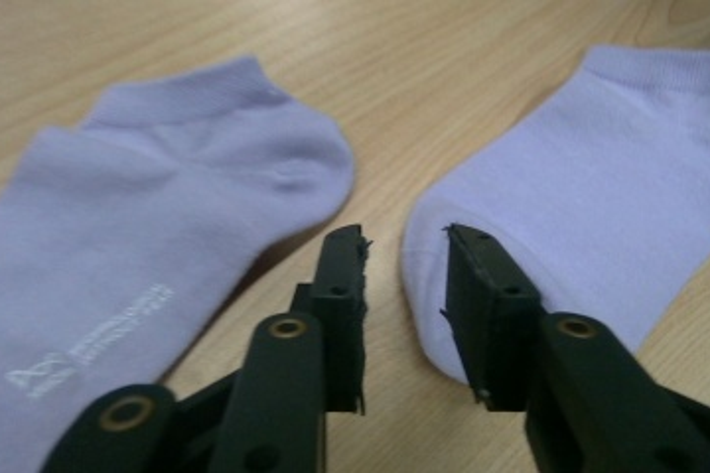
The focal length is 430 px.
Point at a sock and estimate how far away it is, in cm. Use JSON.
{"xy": [620, 182], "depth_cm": 16.2}
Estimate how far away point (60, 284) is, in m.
0.127
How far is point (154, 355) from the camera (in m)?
0.119
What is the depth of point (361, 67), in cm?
17.7
